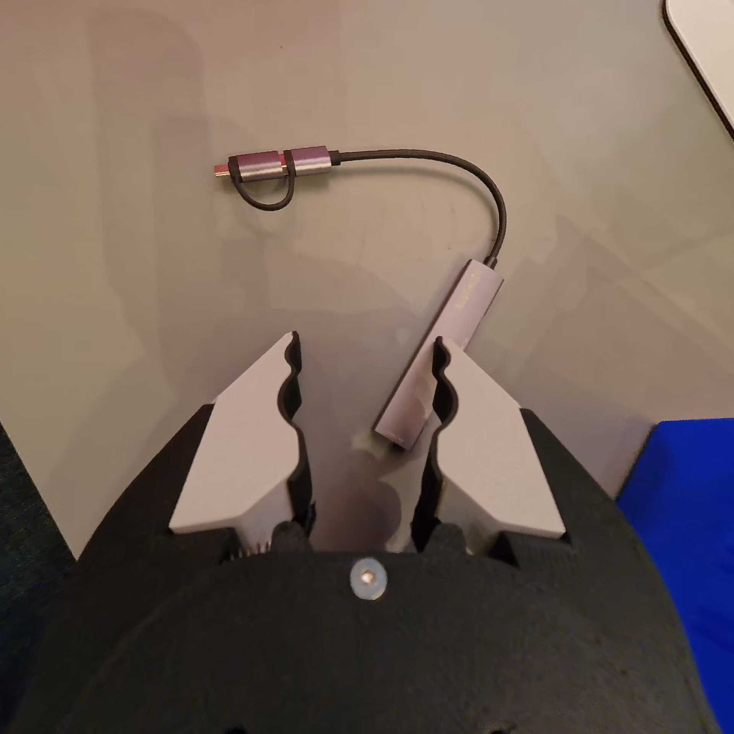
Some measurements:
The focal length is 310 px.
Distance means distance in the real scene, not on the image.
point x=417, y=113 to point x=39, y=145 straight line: 0.192 m
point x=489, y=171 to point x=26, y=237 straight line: 0.237 m
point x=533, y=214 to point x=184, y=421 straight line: 0.218 m
